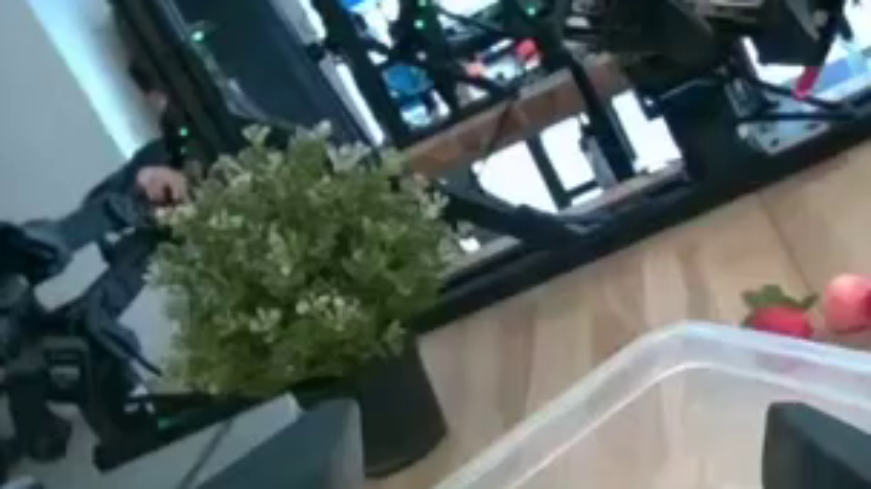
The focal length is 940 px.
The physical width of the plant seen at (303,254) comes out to 16 centimeters.
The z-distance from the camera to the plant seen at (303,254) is 50 centimeters.
